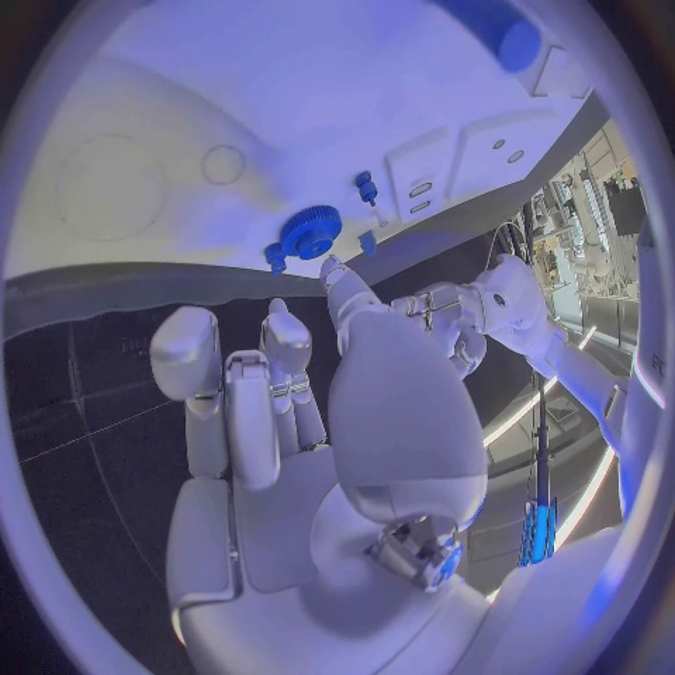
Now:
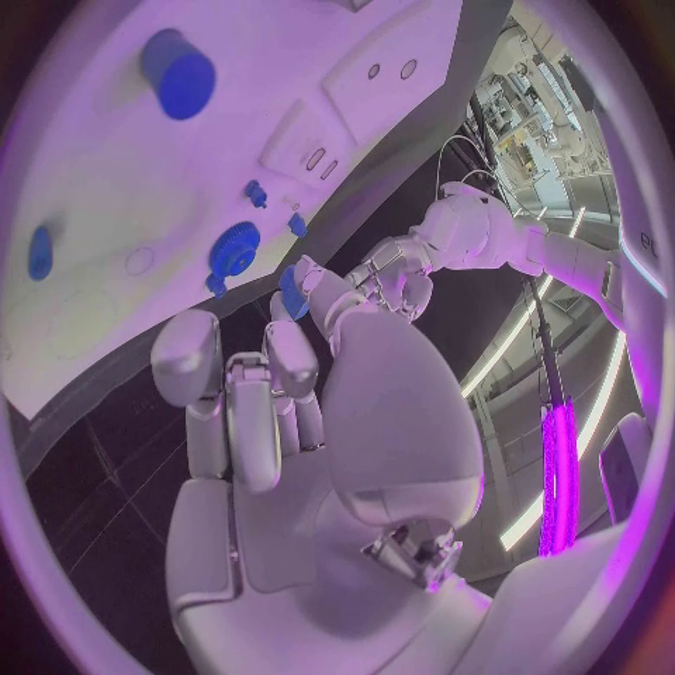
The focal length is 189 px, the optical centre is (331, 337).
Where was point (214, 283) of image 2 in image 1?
[276, 255]
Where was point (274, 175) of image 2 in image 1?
[387, 181]
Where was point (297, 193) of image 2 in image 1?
[386, 212]
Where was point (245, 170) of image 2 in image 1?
[368, 160]
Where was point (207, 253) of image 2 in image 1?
[286, 219]
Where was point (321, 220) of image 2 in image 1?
[379, 249]
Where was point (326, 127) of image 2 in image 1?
[443, 167]
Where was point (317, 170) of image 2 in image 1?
[413, 201]
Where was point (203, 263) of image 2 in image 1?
[276, 227]
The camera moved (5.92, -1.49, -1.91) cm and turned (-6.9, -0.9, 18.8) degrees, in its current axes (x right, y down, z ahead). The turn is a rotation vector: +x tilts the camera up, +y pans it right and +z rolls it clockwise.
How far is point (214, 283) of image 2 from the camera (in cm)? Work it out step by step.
Match in image 1: (276, 255)
Lens distortion: too large to triangulate
Depth by eye ≈ 18.5 cm
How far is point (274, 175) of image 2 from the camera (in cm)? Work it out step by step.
Match in image 1: (387, 181)
Lens distortion: too large to triangulate
Depth by eye ≈ 14.4 cm
